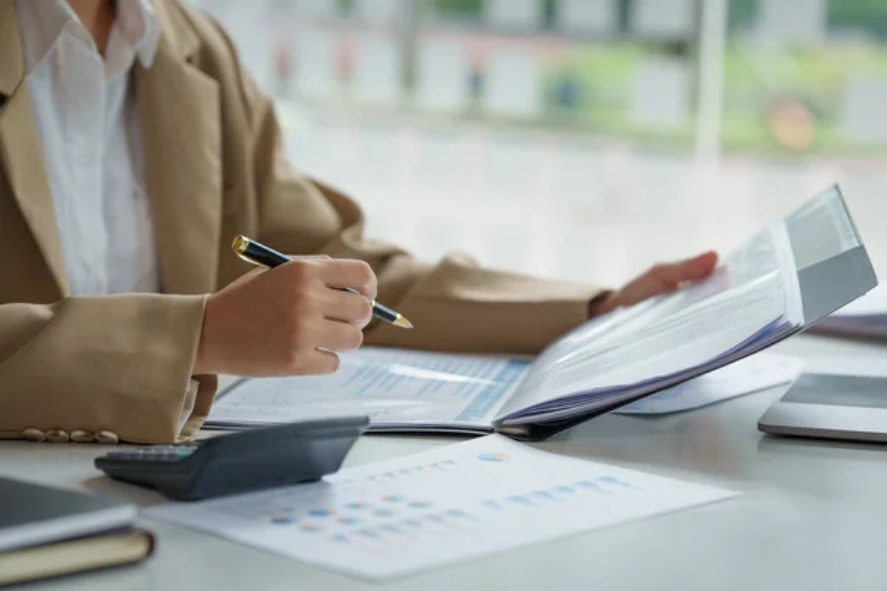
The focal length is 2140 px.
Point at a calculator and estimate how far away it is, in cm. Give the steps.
Position in the image: (240, 460)
Edge pixels: (107, 475), (364, 430)
Span in the image = √((364 - 107)² + (475 - 430)²) = 261 px
True span ≈ 15.0 cm
Distance = focal length × true span / span in the image = 2140 × 15.0 / 261 = 123.0 cm
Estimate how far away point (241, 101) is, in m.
1.864
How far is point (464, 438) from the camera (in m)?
1.395
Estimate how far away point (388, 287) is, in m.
1.792
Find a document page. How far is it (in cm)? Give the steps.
Position in the image: (439, 510)
Edge pixels: (151, 514), (732, 492)
Span in the image = √((732 - 151)² + (514 - 492)²) = 581 px
True span ≈ 33.3 cm
Distance = focal length × true span / span in the image = 2140 × 33.3 / 581 = 122.7 cm
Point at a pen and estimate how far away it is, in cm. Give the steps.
Position in the image: (277, 259)
Edge pixels: (234, 241), (411, 325)
Span in the image = √((411 - 234)² + (325 - 241)²) = 196 px
True span ≈ 13.0 cm
Distance = focal length × true span / span in the image = 2140 × 13.0 / 196 = 141.9 cm
